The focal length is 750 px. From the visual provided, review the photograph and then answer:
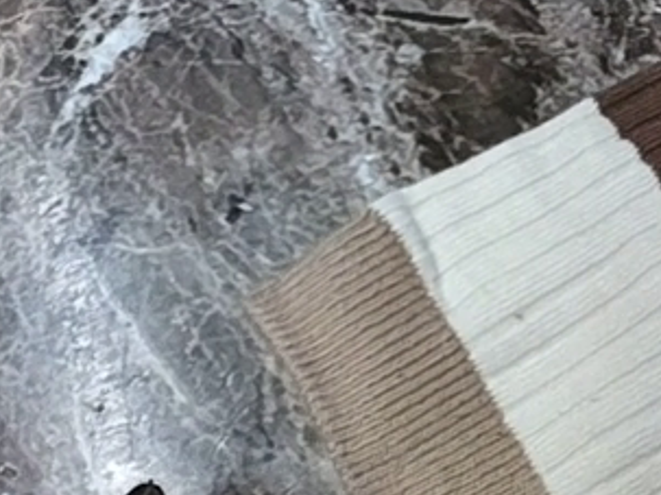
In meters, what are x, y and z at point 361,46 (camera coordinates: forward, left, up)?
(0.141, -0.006, 0.039)

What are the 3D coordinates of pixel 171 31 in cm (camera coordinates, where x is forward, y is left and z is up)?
(14.6, 3.3, 4.3)

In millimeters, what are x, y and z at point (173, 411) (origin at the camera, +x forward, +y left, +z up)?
(122, 26, -27)

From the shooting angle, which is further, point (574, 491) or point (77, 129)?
point (77, 129)

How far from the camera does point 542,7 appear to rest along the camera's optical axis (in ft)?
0.460

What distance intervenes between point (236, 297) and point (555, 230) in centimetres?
5.6

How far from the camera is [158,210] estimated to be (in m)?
0.133

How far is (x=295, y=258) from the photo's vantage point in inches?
5.05

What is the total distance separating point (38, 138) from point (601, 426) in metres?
0.116

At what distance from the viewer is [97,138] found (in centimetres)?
13.9

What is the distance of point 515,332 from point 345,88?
0.055 metres

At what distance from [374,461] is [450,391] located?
0.017 m

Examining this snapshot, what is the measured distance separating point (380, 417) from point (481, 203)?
0.041m

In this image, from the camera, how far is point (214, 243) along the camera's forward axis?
0.427 feet

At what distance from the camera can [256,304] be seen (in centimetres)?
12.6

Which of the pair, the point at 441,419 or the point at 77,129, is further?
the point at 77,129

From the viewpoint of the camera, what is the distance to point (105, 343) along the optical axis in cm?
12.6

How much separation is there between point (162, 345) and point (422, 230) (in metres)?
0.049

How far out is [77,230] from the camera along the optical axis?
0.133 metres

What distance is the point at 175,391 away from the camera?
0.402 ft

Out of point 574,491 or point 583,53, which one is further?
point 583,53
